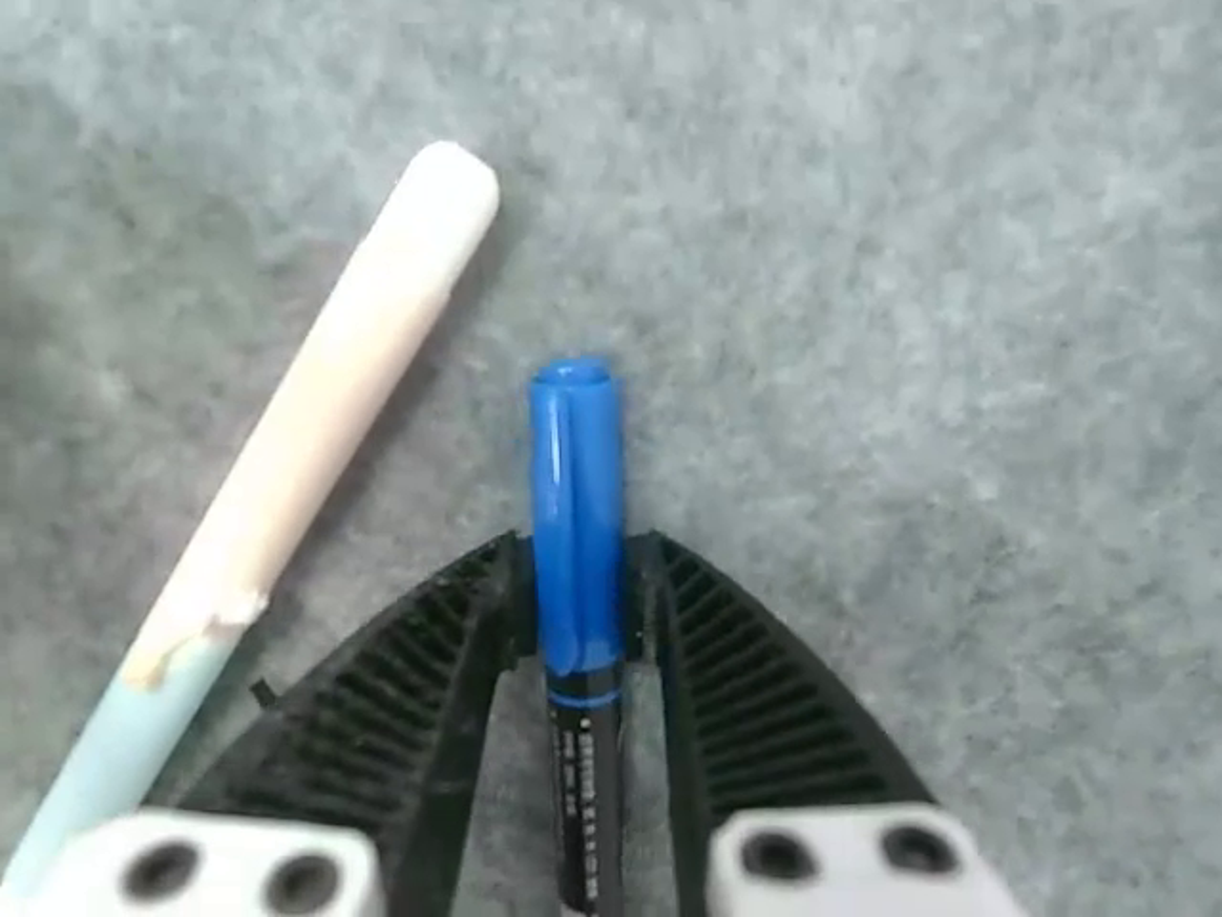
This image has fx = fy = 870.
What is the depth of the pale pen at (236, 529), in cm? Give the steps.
Physical span ≈ 1.2 cm
Opposite edges: (207, 512), (289, 560)
Span in pixels = √((289 - 207)² + (560 - 512)²) = 95 px
Distance = focal length × physical span / span in pixels = 870 × 1.2 / 95 = 11.0 cm
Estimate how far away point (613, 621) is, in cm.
11.4
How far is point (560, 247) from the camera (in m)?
0.102
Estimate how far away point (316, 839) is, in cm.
7.4
